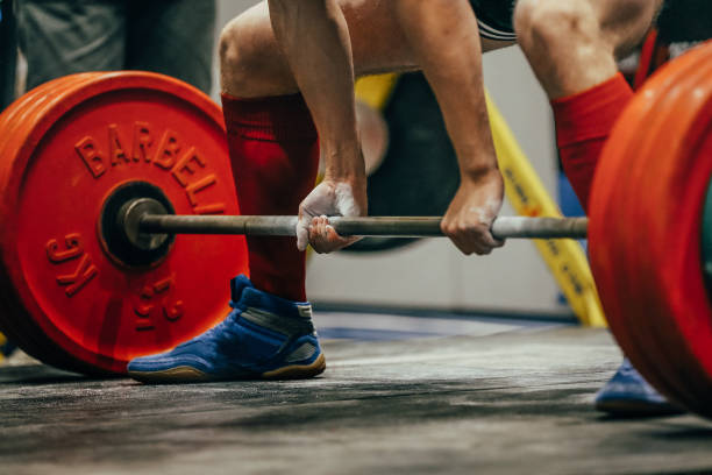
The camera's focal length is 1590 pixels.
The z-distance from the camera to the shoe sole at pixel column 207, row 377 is 8 feet.
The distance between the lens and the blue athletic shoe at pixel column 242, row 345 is 8 feet.
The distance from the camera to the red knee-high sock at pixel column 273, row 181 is 8 feet.
